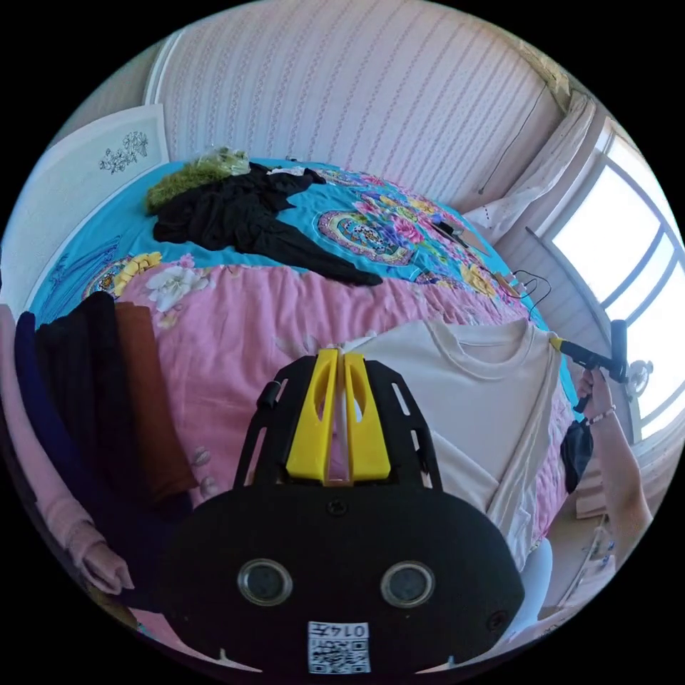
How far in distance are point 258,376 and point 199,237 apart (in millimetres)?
439

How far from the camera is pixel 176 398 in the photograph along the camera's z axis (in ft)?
0.75

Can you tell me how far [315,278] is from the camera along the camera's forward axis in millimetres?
446

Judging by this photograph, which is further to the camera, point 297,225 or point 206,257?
point 297,225

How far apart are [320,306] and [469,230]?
5.218ft

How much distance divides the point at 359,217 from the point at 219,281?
0.62m

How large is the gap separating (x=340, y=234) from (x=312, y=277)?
26.4cm

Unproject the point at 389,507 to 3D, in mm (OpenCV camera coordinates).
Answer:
(12, 44, 45)

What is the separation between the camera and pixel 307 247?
49.5cm

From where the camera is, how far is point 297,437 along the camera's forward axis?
0.07 metres

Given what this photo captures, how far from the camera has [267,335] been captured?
0.33 m

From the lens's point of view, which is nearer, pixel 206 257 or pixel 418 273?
pixel 206 257

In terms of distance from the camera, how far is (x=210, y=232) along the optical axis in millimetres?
408

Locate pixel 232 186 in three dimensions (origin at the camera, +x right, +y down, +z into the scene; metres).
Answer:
(-0.399, -0.570, 0.491)

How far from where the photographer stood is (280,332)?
13.60 inches

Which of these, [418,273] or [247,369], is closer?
[247,369]

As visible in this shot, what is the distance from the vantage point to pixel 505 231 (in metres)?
1.46

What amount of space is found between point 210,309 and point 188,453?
0.25 meters

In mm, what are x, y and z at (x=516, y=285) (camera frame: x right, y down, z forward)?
(1056, -395, 941)

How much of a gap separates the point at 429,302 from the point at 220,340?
1.759ft

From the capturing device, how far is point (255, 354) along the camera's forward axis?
0.31m

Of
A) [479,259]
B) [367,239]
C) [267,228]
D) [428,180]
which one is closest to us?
[267,228]

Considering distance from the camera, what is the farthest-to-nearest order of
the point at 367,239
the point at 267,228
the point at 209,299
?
1. the point at 367,239
2. the point at 267,228
3. the point at 209,299
